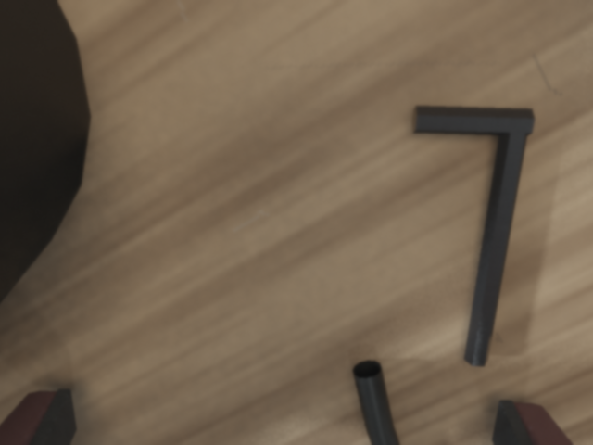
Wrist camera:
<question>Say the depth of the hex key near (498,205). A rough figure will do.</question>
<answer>The camera's distance to the hex key near (498,205) comes out to 9 cm.</answer>
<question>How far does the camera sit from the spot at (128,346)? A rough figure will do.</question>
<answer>The camera is separated from the spot at (128,346) by 11 cm.</answer>
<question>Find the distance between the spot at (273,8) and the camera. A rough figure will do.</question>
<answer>Relative to the camera, the spot at (273,8) sits at a depth of 8 cm.</answer>
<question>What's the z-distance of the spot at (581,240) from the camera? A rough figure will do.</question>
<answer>The estimated depth of the spot at (581,240) from the camera is 10 cm.</answer>
